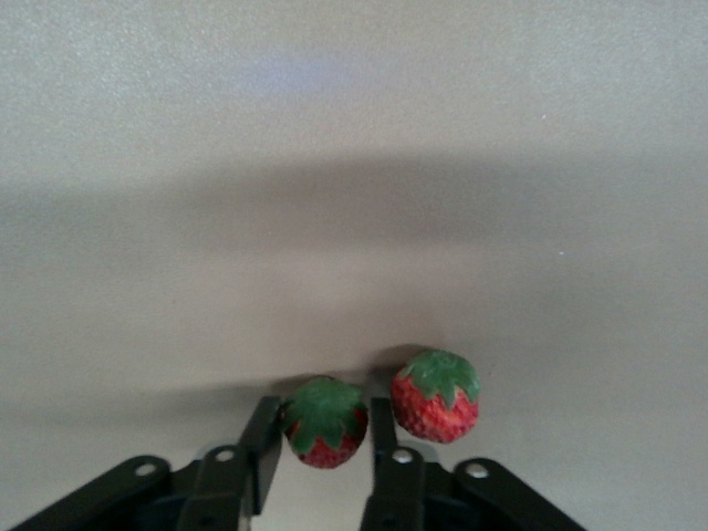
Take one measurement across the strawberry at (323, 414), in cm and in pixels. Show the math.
Real span ≈ 3.1 cm
Endpoints: (323, 376), (323, 468)
Span in the image = 468 - 376 = 92 px
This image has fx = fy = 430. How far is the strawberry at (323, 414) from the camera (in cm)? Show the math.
Depth = focal length × real span / span in the image = 430 × 3.1 / 92 = 14.5 cm
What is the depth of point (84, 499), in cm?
9.6
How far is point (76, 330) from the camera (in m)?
0.146
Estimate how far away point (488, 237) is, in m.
0.154
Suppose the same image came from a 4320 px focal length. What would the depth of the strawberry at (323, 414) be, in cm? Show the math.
Depth = focal length × real span / span in the image = 4320 × 3.1 / 92 = 145.6 cm
